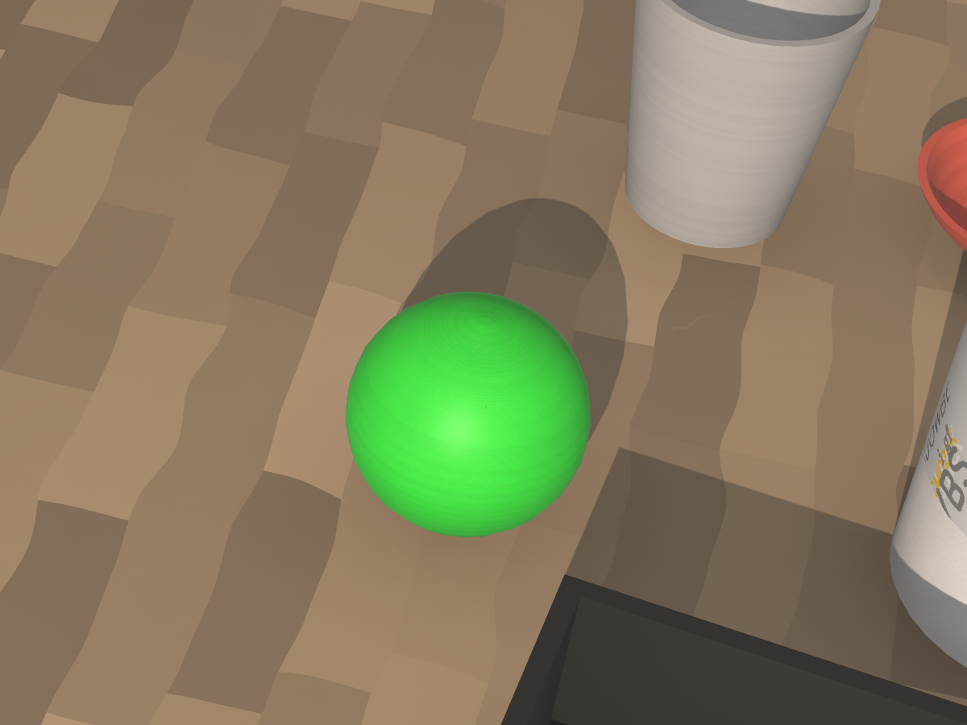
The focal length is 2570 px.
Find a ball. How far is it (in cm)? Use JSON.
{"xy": [468, 414], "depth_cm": 66.7}
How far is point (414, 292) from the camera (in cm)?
78.9
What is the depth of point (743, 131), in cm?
78.7
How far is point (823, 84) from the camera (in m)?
0.782
